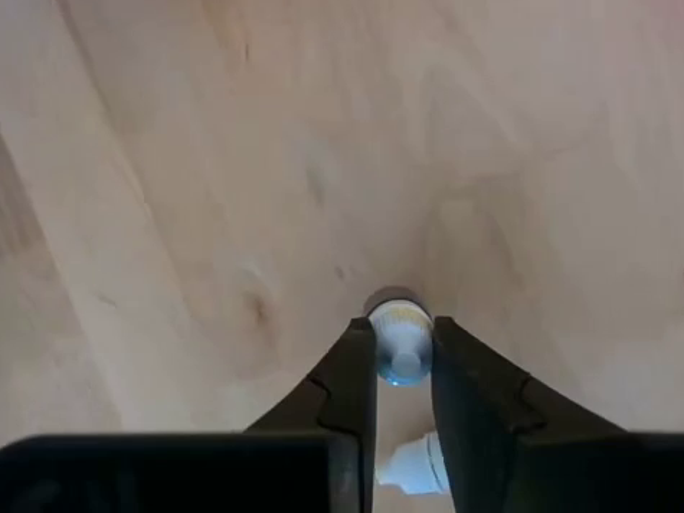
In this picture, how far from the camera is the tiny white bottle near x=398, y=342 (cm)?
9.9
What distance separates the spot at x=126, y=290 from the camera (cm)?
17.1
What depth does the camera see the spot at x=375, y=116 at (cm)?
14.1
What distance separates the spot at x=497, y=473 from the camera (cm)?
6.3
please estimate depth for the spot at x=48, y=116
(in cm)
17.2
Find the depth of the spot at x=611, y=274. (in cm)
12.9
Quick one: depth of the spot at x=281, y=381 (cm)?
15.9
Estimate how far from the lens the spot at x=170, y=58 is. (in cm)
15.7
